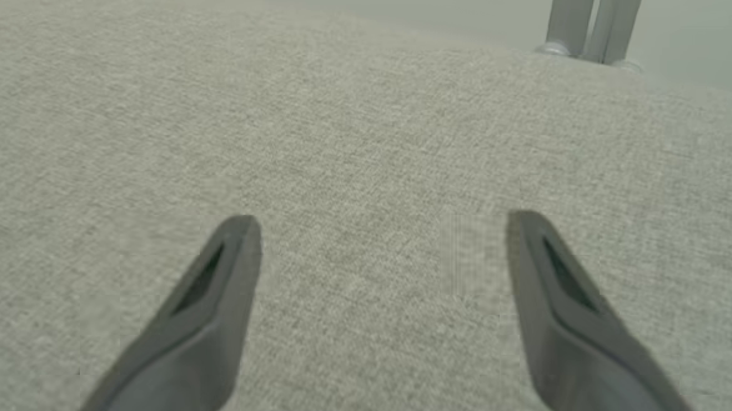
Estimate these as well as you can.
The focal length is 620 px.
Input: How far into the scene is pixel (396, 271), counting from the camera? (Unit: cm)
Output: 15.8
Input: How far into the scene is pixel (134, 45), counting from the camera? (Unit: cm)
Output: 27.7
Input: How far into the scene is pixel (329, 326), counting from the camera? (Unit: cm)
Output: 14.4
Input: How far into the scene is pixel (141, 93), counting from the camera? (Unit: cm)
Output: 23.8
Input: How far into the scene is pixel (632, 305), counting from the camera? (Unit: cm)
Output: 14.9
